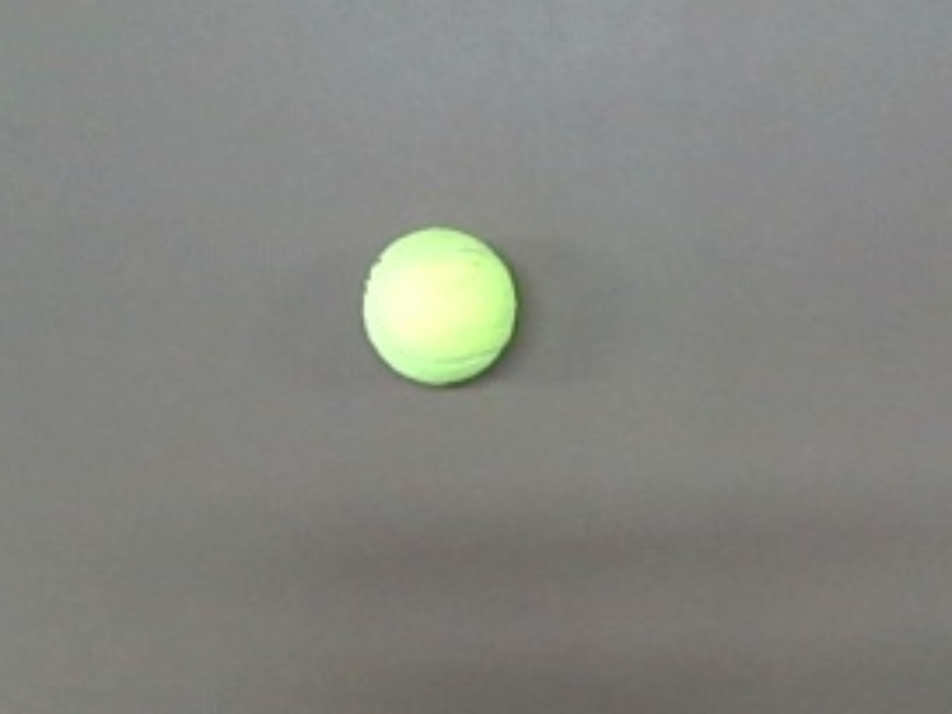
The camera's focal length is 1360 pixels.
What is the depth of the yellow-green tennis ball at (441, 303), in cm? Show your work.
Physical size ≈ 6.6 cm
Endpoints: (441, 229), (441, 383)
Size in pixels = 383 - 229 = 154 px
Depth = focal length * physical size / size in pixels = 1360 * 6.6 / 154 = 58.3 cm
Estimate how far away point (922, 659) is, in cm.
63.4
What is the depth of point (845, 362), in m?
0.617
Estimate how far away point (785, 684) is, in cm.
63.8
